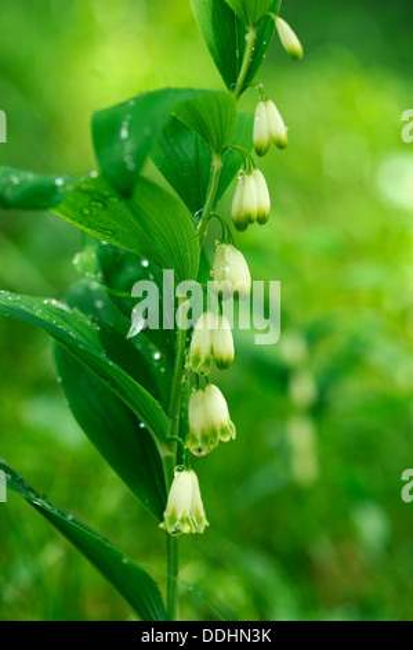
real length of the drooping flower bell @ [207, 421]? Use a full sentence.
The maximum extent of the drooping flower bell @ [207, 421] is roughly 0.020m.
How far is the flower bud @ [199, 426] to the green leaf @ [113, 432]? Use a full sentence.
The distance of the flower bud @ [199, 426] from the green leaf @ [113, 432] is about 0.046m.
